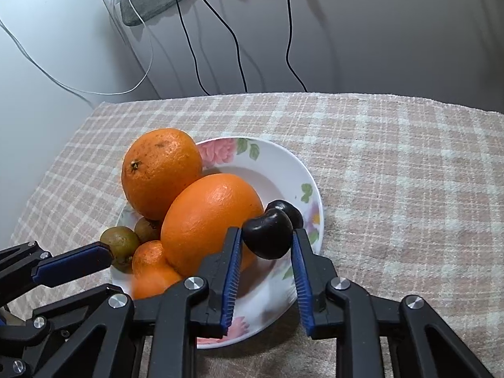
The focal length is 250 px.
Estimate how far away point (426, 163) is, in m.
0.198
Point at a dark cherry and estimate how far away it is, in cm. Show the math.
Position in the image: (267, 233)
Edges: (248, 248), (292, 224)
Span in the image = sqrt((292 - 248)^2 + (248 - 224)^2) = 50 px
Real span ≈ 2.4 cm
Distance from the camera = focal length * real span / span in the image = 250 * 2.4 / 50 = 12.0 cm
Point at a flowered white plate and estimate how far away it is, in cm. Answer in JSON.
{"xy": [282, 159], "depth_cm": 20.2}
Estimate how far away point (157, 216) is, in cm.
17.8
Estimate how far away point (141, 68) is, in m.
0.598
